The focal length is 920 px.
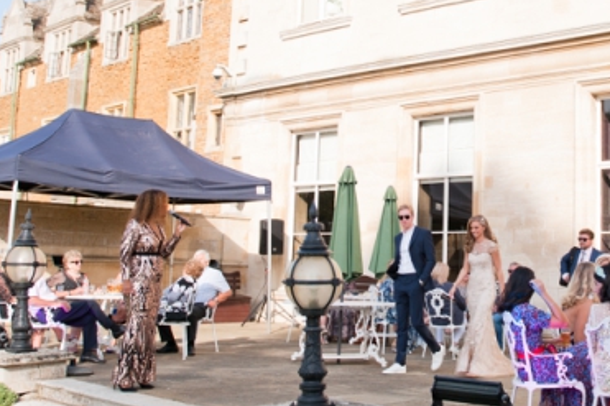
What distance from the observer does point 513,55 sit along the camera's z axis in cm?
1266

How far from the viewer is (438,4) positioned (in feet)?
45.3

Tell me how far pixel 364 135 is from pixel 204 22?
9.60 meters

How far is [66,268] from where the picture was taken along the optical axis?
12.2m

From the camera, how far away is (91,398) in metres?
8.80

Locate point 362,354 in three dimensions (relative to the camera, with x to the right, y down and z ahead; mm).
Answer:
(731, 1856, 11617)

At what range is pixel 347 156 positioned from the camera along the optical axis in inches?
599

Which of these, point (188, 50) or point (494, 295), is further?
point (188, 50)

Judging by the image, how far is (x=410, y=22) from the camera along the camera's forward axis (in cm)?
1425

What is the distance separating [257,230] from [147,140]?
2.61 m

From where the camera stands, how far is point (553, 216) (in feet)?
39.5

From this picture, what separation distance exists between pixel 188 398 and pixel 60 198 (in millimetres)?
12690

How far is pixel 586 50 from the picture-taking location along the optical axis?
1179 centimetres

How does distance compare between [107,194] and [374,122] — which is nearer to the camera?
[374,122]

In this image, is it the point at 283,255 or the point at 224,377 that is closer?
the point at 224,377

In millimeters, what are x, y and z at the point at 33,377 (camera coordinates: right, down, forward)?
(-2638, 1699, 9884)

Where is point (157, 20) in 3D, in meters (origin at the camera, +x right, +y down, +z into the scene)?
(-4.14, -5.19, 26.70)

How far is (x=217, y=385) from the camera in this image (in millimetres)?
9260

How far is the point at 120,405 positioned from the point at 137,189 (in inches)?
283

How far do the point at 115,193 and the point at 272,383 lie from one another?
766 centimetres

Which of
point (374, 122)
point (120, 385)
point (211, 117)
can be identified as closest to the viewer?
point (120, 385)

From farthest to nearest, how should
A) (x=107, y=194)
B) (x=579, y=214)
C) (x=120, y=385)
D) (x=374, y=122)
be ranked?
(x=107, y=194) > (x=374, y=122) > (x=579, y=214) > (x=120, y=385)

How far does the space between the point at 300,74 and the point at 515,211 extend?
5.22 m
